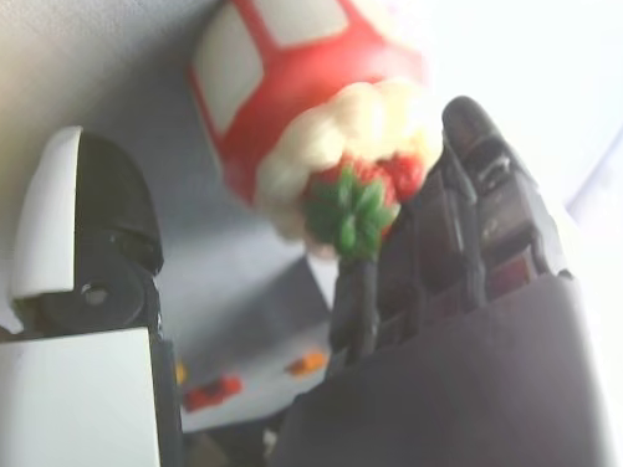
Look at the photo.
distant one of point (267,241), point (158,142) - Point (267,241).
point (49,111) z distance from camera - 4.8 inches.
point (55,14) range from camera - 4.0 inches.
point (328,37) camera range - 3.8 inches.
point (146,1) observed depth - 4.2 inches.
